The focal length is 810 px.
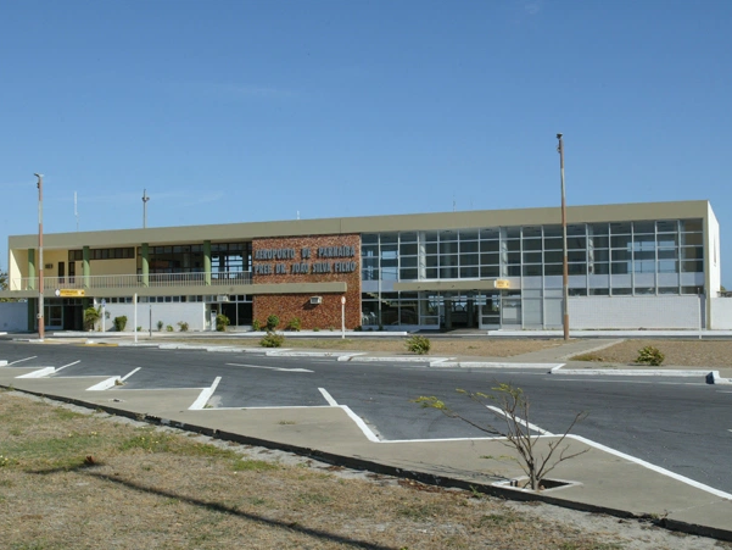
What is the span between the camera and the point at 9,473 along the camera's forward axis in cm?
880

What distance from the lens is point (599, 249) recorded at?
50.6 meters

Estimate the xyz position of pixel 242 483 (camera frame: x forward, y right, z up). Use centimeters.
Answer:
(827, -125, -211)

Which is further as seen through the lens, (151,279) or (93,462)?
(151,279)

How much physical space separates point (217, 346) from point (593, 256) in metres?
26.0

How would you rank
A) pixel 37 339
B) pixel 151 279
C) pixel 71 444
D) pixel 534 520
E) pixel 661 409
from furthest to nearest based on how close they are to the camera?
pixel 151 279 → pixel 37 339 → pixel 661 409 → pixel 71 444 → pixel 534 520

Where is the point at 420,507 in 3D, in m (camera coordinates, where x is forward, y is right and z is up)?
(7.17, 0.48, -2.06)

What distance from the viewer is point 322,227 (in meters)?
56.8

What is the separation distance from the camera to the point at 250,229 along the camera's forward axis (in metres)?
58.8

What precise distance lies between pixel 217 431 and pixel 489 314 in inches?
1667

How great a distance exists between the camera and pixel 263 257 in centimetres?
5842

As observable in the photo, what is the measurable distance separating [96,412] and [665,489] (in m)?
10.2

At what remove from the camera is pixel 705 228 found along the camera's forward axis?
48297 millimetres

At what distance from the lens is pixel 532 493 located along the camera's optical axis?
7384mm

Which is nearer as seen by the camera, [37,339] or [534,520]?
[534,520]

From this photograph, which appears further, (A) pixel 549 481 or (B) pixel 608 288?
(B) pixel 608 288

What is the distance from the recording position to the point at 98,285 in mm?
66655

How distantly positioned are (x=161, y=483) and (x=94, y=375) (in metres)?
15.7

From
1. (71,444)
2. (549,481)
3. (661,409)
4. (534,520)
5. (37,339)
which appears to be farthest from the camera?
(37,339)

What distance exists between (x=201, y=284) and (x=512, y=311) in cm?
2350

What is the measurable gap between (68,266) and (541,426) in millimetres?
64843

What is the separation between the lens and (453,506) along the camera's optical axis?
23.7 feet

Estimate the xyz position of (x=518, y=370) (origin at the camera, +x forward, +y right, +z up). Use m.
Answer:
(22.82, 4.29, -2.68)
